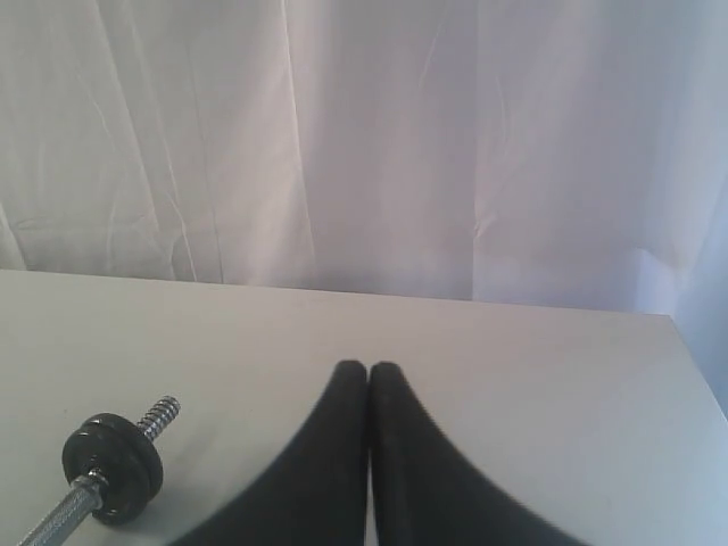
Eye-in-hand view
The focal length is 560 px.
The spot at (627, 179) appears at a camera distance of 707 millimeters.
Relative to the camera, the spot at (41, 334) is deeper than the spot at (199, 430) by 161 millimeters.
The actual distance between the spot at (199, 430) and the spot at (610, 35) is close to 628 millimeters.
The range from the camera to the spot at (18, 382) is 677 millimeters.
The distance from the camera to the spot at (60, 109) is 798 millimeters.
